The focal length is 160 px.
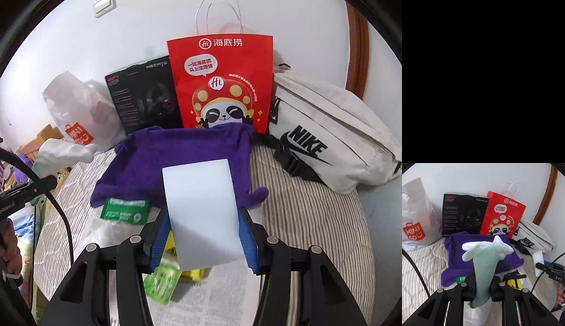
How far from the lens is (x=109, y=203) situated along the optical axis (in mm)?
306

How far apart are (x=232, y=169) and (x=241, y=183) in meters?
0.061

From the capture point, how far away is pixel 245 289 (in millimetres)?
173

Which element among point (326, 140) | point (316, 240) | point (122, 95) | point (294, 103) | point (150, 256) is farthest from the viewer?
point (122, 95)

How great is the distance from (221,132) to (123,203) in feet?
0.942

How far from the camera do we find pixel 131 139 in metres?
0.418

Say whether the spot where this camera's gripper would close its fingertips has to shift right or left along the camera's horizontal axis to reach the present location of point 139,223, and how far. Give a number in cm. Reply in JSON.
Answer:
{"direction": "left", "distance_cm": 12.6}

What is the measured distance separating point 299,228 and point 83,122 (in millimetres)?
585

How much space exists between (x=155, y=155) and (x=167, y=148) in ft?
0.122

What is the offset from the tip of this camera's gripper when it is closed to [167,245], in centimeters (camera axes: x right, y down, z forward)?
(-5.8, 8.1, 8.8)

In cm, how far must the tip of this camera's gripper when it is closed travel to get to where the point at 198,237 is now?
2.9

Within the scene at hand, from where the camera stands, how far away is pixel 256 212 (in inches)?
10.13

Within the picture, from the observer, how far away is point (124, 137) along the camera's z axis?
481mm

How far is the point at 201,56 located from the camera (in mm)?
269

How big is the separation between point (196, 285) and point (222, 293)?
0.131ft

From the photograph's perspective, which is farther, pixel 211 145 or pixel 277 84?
pixel 211 145

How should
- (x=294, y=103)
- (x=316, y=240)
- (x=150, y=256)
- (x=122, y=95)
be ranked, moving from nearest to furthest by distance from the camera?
(x=150, y=256) < (x=316, y=240) < (x=294, y=103) < (x=122, y=95)

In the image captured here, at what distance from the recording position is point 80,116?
31.7 centimetres

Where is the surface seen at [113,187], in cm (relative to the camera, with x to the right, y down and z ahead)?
(-19.6, 3.7, 29.4)

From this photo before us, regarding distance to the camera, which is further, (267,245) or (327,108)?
(327,108)

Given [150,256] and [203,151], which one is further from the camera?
[203,151]

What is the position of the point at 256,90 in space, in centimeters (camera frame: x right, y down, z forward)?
(12.0, -18.2, 30.3)

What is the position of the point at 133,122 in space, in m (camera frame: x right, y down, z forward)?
(-0.219, -0.149, 0.432)

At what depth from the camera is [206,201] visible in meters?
0.106

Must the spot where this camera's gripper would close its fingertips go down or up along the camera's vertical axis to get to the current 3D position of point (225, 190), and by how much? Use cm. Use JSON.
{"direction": "up", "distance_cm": 2.2}

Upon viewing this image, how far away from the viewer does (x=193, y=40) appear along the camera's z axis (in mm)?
242

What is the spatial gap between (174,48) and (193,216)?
343mm
